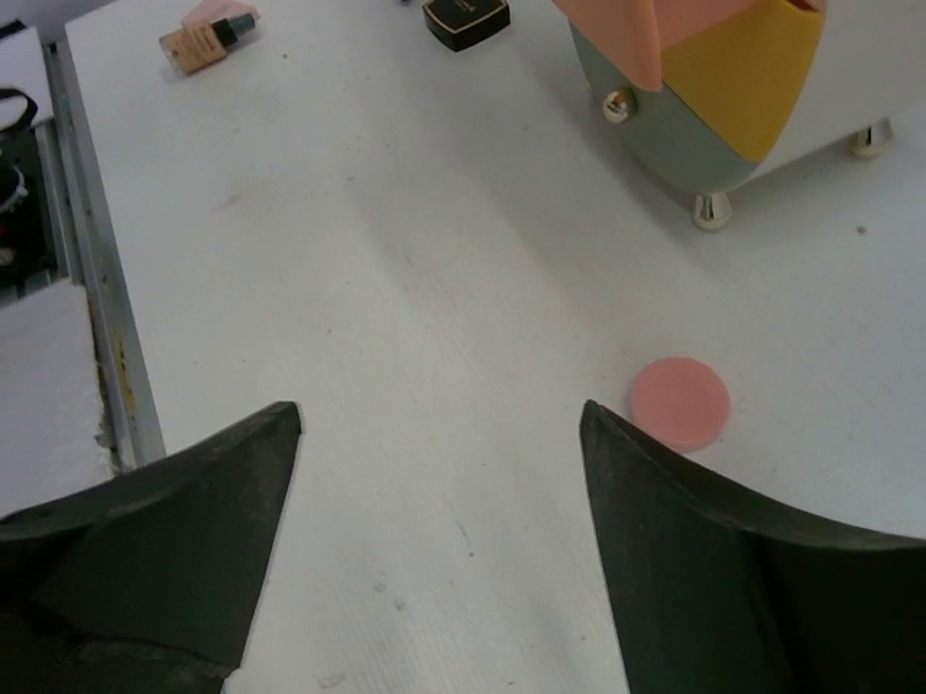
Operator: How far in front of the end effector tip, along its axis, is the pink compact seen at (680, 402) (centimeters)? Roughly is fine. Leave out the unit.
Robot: 10
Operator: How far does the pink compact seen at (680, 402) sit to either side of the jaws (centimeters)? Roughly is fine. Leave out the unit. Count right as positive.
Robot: +13
